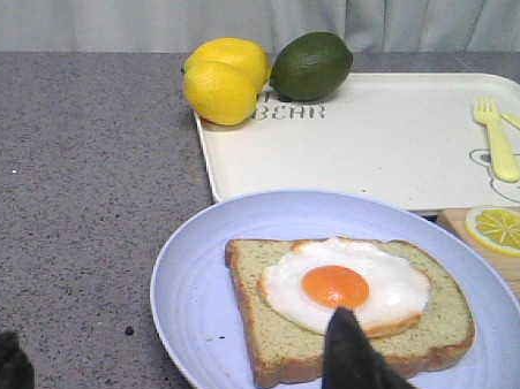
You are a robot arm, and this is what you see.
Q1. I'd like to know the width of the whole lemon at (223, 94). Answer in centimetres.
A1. about 6.8 centimetres

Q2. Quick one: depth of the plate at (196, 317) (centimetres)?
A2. about 36.3 centimetres

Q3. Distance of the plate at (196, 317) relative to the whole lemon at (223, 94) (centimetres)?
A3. about 25.5 centimetres

